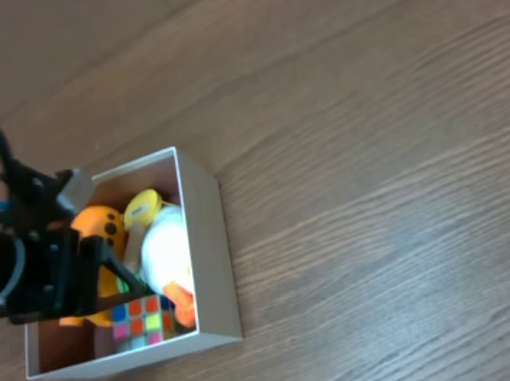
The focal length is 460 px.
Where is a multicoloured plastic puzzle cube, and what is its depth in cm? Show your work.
Position in the image: (144, 326)
Opposite edges: (112, 333), (173, 312)
Size in pixels = √((173 − 112)² + (333 − 312)²) = 65 px
Physical size ≈ 6.6 cm
Distance from the camera = focal length × physical size ÷ size in pixels = 460 × 6.6 ÷ 65 = 46.7 cm
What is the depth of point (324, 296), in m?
0.474
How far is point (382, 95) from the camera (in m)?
0.514
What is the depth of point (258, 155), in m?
0.541
